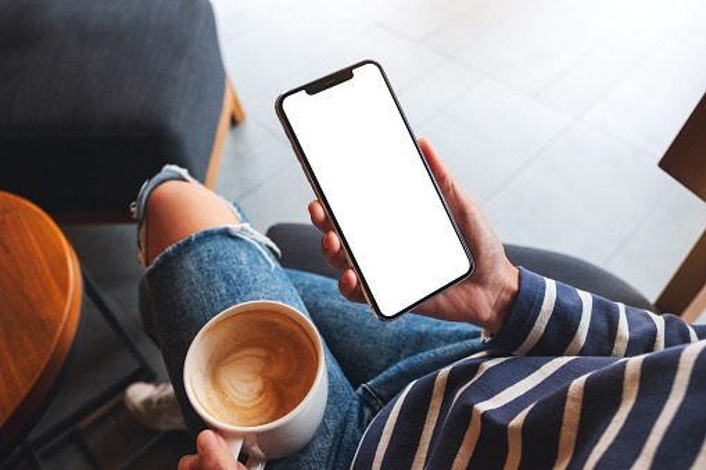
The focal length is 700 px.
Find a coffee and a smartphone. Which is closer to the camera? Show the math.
Coffee: pixel (257, 369), depth ~ 42.1 cm
Smartphone: pixel (376, 186), depth ~ 47.5 cm
Compare the depths: 42.1 < 47.5
Closer to the camera: coffee
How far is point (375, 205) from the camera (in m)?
0.474
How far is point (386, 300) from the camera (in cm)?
46.3
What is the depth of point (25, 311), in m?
0.534
